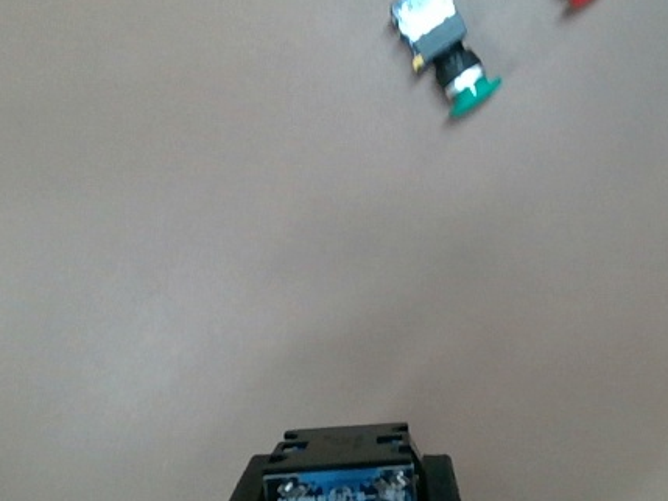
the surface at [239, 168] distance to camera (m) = 0.423
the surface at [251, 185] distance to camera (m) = 0.425
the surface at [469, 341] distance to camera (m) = 0.431
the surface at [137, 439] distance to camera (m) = 0.475
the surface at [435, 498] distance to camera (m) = 0.131
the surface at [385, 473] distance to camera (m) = 0.127
